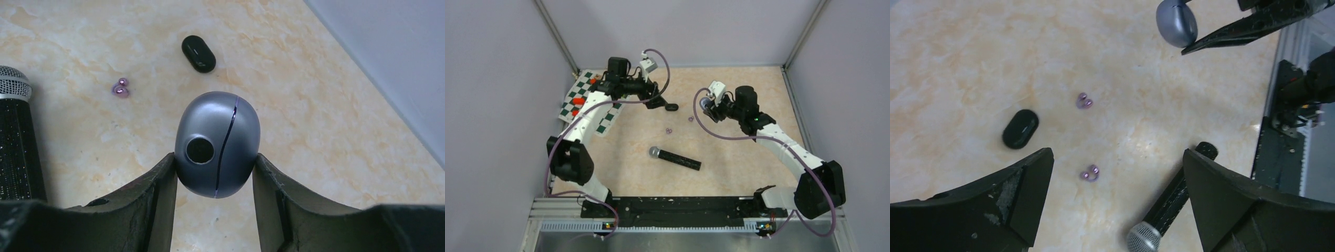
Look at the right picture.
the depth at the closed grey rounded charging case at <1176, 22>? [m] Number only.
0.219
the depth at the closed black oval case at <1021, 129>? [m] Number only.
0.342
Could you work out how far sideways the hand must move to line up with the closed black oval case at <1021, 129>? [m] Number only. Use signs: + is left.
0.144
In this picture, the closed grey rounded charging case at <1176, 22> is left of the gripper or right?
right
